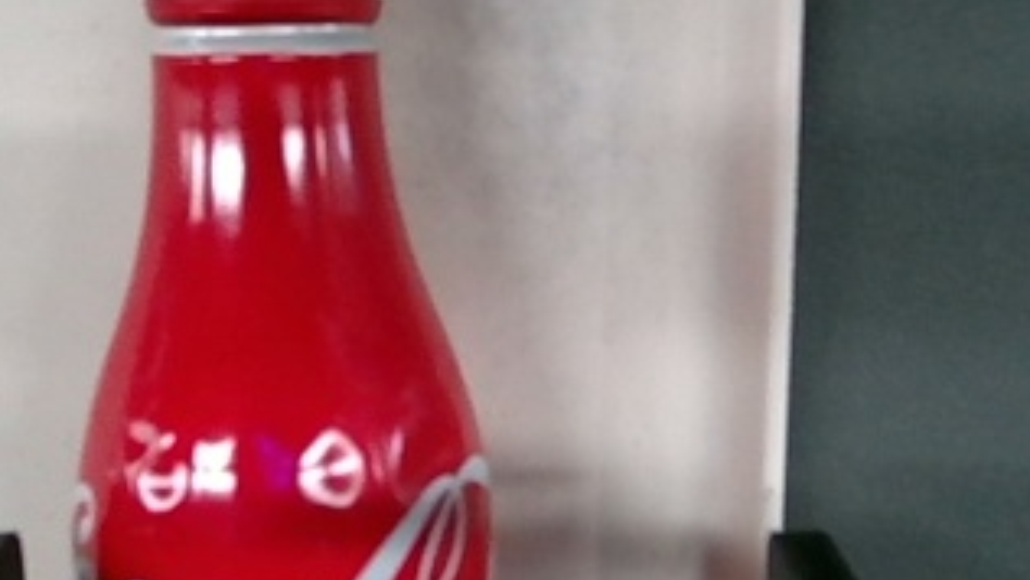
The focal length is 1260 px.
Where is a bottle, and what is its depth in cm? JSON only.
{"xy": [285, 320], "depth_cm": 13.8}
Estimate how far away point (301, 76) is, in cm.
14.3
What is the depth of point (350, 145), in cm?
14.6
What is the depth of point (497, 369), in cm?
18.6
